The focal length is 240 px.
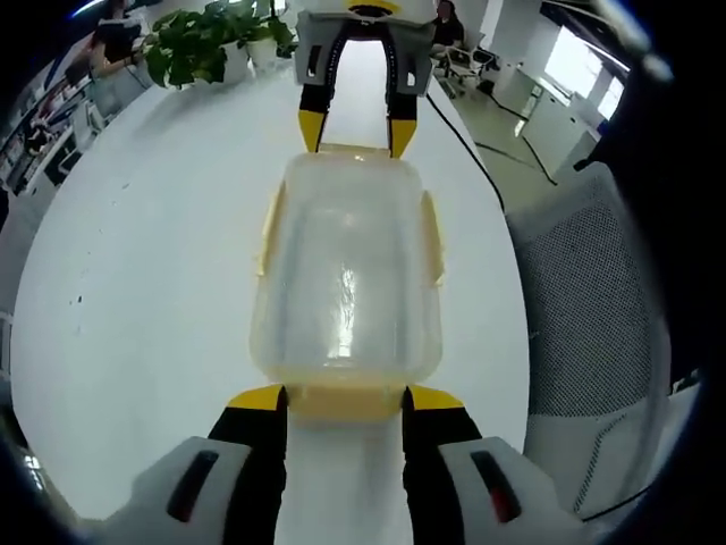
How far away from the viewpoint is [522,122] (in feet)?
7.182

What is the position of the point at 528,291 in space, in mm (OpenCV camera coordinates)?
(224, 21, 255)

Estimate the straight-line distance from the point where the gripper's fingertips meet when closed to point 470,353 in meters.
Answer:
0.135

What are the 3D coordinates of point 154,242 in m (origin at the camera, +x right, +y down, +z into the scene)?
(-0.248, -0.040, 0.216)

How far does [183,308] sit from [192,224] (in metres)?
0.102

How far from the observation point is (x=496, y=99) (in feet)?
7.680

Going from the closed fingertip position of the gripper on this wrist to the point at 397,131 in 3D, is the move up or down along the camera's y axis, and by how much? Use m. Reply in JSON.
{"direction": "up", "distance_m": 0.165}

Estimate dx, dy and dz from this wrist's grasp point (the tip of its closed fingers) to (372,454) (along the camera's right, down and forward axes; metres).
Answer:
(0.016, 0.097, 0.033)

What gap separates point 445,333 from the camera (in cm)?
20.6

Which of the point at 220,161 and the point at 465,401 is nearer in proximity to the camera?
the point at 465,401

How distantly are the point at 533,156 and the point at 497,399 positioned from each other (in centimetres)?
279.4

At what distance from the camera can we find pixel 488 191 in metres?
0.295

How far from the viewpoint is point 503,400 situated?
0.593ft

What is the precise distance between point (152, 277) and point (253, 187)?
0.162 meters

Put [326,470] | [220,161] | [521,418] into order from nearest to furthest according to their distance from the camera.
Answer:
1. [326,470]
2. [521,418]
3. [220,161]

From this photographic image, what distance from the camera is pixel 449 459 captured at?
0.165 ft

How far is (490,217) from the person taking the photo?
0.896ft

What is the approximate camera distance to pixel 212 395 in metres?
0.163

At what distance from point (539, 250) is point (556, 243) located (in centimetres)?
2.8

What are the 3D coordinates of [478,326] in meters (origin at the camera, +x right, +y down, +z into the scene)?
(0.120, 0.050, 0.211)

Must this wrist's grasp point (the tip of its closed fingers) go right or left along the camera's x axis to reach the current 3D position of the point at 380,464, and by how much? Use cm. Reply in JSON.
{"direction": "right", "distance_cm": 2.3}

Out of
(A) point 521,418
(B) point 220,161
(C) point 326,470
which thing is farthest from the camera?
(B) point 220,161

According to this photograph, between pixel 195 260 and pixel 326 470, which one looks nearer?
pixel 326 470

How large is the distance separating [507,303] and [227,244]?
30.6 centimetres

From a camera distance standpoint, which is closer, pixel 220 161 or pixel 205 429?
pixel 205 429

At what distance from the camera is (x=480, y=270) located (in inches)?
9.35

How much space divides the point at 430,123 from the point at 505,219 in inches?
8.89
